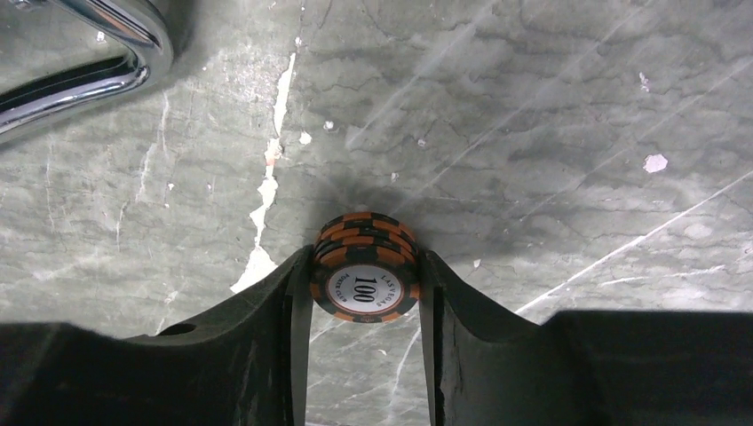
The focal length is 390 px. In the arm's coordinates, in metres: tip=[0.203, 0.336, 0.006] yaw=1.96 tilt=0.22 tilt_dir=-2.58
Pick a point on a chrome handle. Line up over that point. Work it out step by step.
Chrome handle: at (74, 90)
Spot straight below the gripper: (368, 259)
Offset right in the image ≈ -0.076 m
Offset up in the image ≈ 0.069 m
Image right, in the arm's axes = (cos(yaw), sin(yaw)) = (cos(1.96), sin(1.96)) = (-0.379, 0.925)
Image up, in the arm's axes = (-sin(yaw), cos(yaw)) = (-0.925, -0.379)
Move = offset right × image right + offset up × image up = -0.076 × (-0.379, 0.925) + 0.069 × (-0.925, -0.379) = (-0.035, -0.096) m
Target = tip + move = (0.203, 0.336) + (-0.035, -0.096) = (0.168, 0.240) m
Length of the move = √((-0.035)² + (-0.096)²) = 0.102 m
Already lined up (within 0.02 m)? 0.102 ≥ 0.02, so no
